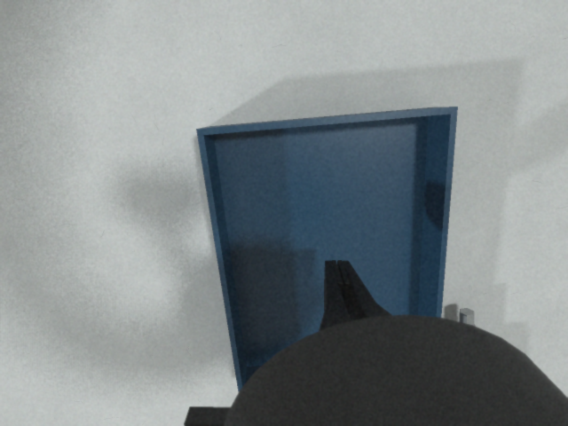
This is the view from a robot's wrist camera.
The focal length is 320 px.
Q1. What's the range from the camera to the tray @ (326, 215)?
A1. roughly 7.8 inches

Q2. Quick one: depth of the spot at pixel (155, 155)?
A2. roughly 7.4 inches

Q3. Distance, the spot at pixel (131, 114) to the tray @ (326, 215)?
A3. roughly 5.0 inches

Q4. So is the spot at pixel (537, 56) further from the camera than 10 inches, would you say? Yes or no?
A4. no

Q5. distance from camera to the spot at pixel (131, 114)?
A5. roughly 7.1 inches

